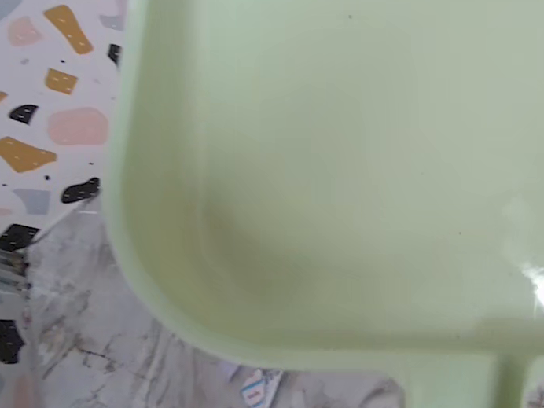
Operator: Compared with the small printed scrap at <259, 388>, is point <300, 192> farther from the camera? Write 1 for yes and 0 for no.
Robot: 0
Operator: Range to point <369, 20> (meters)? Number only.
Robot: 0.120
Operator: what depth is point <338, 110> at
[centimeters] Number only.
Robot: 11.9
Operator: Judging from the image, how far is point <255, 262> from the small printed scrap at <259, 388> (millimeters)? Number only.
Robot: 377
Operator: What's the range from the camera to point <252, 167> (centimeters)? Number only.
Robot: 12.1
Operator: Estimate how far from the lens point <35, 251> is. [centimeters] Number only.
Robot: 74.2
